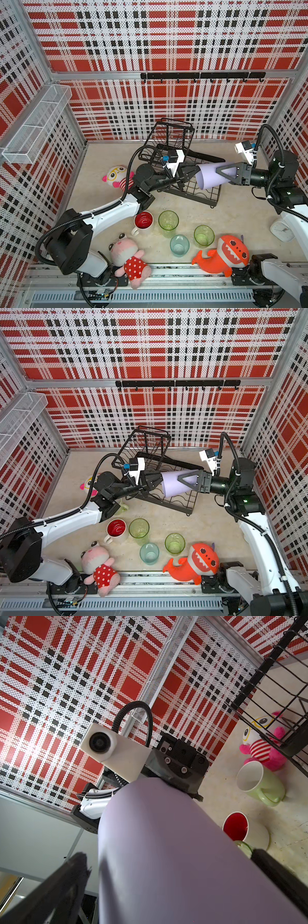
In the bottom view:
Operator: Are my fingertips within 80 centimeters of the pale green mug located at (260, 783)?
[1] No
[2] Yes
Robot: 2
